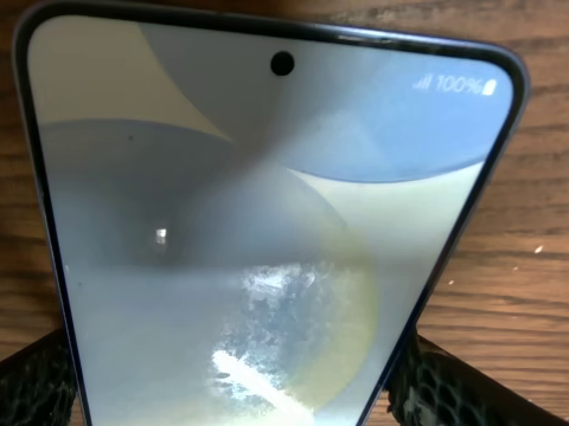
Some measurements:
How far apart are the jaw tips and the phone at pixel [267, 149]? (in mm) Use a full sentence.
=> The separation between the fingertips and the phone at pixel [267, 149] measures 56 mm.
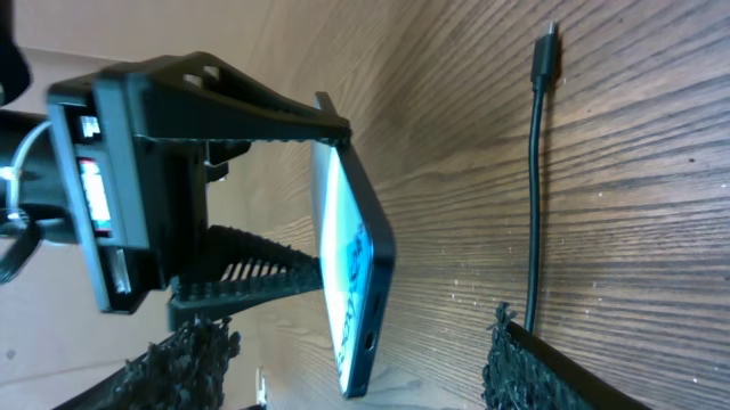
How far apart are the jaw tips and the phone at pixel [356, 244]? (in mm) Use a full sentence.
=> The separation between the fingertips and the phone at pixel [356, 244] measures 29 mm.
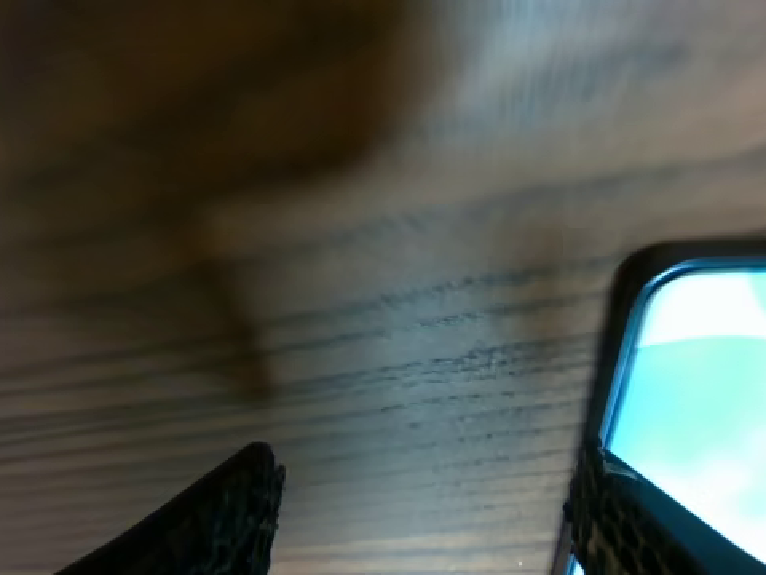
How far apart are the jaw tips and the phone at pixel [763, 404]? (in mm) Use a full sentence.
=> The separation between the fingertips and the phone at pixel [763, 404] measures 71 mm.
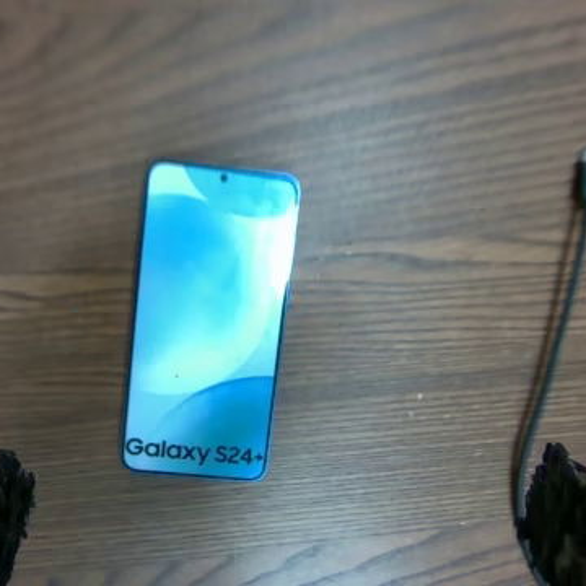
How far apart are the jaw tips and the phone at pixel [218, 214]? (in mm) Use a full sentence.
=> The separation between the fingertips and the phone at pixel [218, 214] measures 181 mm.
